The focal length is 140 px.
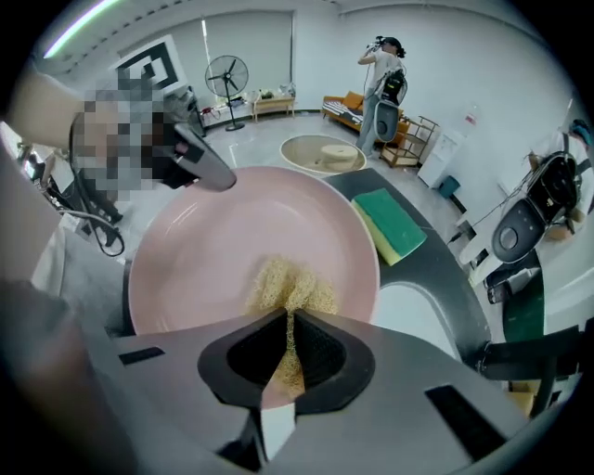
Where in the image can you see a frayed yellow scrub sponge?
[292,288]

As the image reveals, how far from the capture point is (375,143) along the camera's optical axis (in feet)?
6.13

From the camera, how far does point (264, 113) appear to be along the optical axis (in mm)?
2409

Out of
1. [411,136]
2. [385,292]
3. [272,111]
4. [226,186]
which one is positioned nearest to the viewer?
[385,292]

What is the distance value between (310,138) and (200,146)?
3.816 ft

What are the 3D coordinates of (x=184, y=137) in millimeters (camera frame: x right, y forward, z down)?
(-113, 101, -103)

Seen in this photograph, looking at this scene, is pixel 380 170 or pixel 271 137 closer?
pixel 380 170

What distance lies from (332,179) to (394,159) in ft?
6.53

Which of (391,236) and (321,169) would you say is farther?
(321,169)

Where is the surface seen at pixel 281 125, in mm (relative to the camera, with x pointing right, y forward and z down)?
(-255, 2150, -2071)

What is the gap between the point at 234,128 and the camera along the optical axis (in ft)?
6.83

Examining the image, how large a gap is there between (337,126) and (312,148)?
1877 mm

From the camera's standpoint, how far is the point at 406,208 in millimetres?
190

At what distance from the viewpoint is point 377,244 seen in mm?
153

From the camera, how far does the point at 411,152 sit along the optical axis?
1.63 meters

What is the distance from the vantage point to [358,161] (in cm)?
79.4

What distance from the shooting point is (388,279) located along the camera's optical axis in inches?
5.39

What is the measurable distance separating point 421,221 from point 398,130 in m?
2.53
